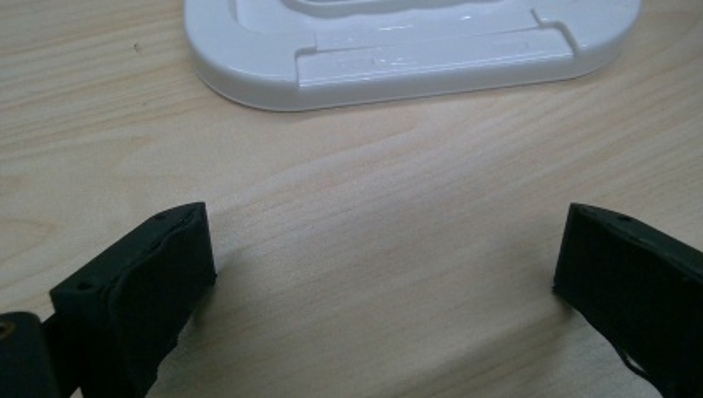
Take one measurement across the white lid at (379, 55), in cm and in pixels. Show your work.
Real size: about 14.5 cm
Opposite edges: (194, 55), (615, 55)
Apparent size = 615 - 194 = 421 px
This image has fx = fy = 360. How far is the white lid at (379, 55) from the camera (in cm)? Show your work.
Depth = focal length * real size / apparent size = 360 * 14.5 / 421 = 12.4 cm
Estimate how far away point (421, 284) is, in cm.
9.7
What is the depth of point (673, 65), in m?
0.131
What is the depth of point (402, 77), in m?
0.117
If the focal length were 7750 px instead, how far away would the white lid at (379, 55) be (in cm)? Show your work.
Depth = focal length * real size / apparent size = 7750 * 14.5 / 421 = 266.9 cm
